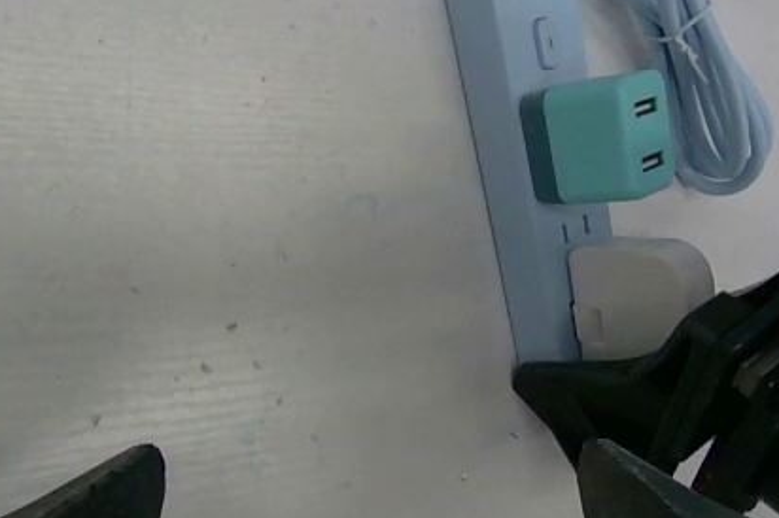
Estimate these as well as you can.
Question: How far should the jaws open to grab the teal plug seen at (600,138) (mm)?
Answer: 49 millimetres.

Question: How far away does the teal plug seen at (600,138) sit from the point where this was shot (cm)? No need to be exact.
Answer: 24 centimetres.

